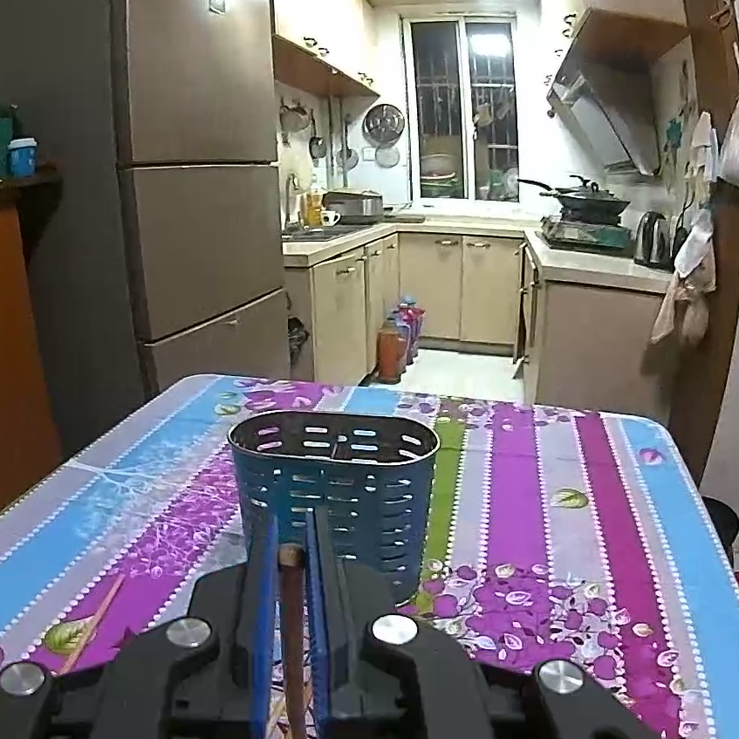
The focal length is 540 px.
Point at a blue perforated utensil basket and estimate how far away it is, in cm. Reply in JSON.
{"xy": [358, 467], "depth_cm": 35.6}
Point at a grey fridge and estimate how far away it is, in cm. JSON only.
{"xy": [125, 41], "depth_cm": 80.5}
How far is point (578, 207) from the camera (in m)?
1.946
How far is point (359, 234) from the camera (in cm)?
254.1
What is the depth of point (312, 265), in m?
1.895
